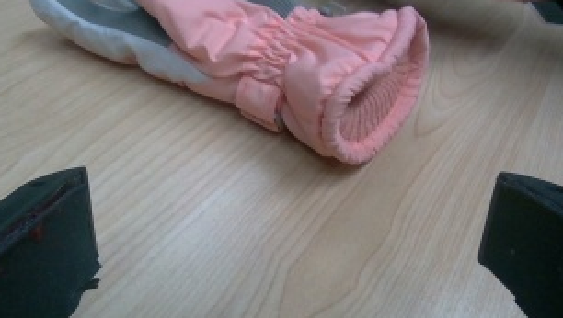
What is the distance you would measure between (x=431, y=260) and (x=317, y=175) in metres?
0.058

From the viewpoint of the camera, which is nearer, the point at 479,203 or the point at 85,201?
the point at 85,201

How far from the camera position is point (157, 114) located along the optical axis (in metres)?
0.196

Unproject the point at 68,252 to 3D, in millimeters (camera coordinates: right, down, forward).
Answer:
(-41, 18, 74)

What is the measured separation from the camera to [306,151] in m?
0.192

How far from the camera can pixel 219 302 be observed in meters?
0.133

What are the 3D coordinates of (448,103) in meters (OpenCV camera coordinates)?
(0.094, -0.031, 0.237)

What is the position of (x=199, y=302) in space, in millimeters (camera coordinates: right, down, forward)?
(-28, 48, 131)

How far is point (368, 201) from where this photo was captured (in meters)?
0.175

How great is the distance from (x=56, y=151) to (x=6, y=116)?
37mm

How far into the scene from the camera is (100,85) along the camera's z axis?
207 mm

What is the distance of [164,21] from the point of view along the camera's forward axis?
0.629 feet

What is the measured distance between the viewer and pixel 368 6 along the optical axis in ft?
1.053

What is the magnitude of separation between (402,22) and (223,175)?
103 mm

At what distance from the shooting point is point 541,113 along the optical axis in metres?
0.243

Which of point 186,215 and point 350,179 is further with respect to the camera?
point 350,179

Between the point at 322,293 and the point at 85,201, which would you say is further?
the point at 322,293

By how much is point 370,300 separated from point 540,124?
0.532 feet

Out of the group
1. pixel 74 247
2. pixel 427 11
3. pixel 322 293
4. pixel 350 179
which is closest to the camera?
pixel 74 247

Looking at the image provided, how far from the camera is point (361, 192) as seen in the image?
17.8 cm

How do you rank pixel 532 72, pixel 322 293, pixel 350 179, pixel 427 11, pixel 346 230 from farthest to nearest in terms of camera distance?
pixel 427 11, pixel 532 72, pixel 350 179, pixel 346 230, pixel 322 293

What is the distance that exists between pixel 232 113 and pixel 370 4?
0.180m

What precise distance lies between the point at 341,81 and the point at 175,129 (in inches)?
3.21
